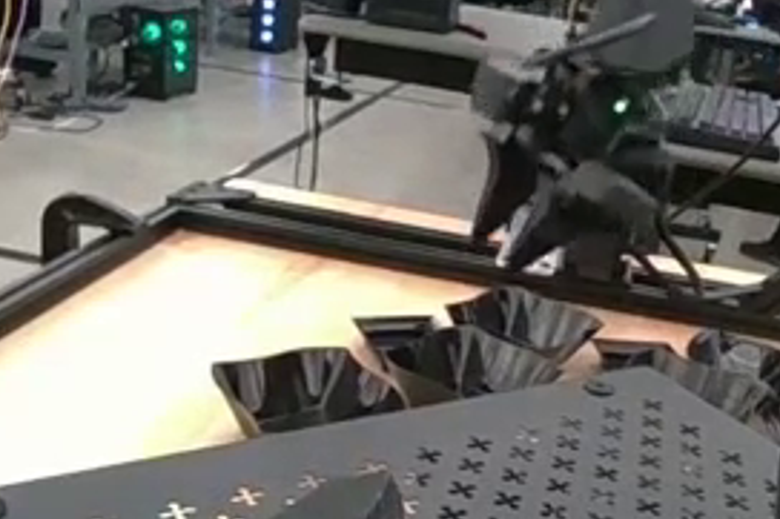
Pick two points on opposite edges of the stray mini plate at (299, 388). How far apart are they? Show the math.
True span ~ 8.6 cm
Opposite edges: (229, 401), (376, 376)
Span in pixels = sqrt((376 - 229)**2 + (401 - 376)**2) = 149 px
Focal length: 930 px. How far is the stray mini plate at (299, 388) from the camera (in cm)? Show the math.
Depth = focal length * true span / span in pixels = 930 * 8.6 / 149 = 53.7 cm
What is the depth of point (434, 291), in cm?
77.6
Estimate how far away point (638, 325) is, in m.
0.776
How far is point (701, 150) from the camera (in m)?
1.060
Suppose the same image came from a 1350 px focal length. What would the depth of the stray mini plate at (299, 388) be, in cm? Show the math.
Depth = focal length * true span / span in pixels = 1350 * 8.6 / 149 = 77.9 cm
